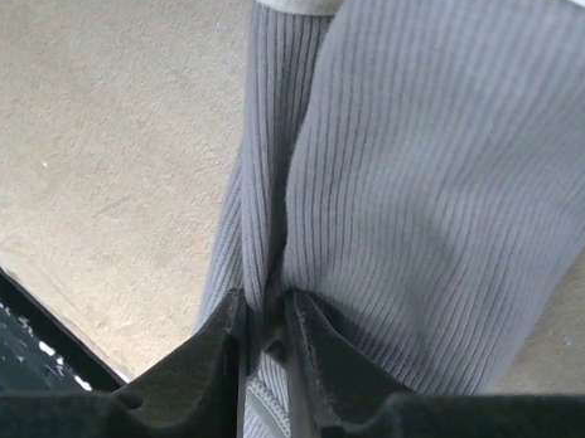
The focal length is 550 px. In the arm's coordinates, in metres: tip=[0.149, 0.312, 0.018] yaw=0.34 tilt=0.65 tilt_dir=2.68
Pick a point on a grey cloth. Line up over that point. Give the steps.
Grey cloth: pixel (434, 170)
Spot straight below the gripper: (266, 298)
Gap right in the image ≈ 0.040 m
Gap up in the image ≈ 0.042 m
Image right, in the arm's axes = (cos(yaw), sin(yaw)) = (cos(0.34), sin(0.34)) = (0.943, 0.333)
Image up, in the arm's axes = (-sin(yaw), cos(yaw)) = (-0.333, 0.943)
Move = gap right × image right + gap up × image up = 0.040 × (0.943, 0.333) + 0.042 × (-0.333, 0.943) = (0.024, 0.053) m
Target = tip + move = (0.149, 0.312) + (0.024, 0.053) = (0.173, 0.365) m
Length of the move = √(0.024² + 0.053²) = 0.058 m
Lined up to begin with (within 0.02 m)? 0.058 ≥ 0.02, so no
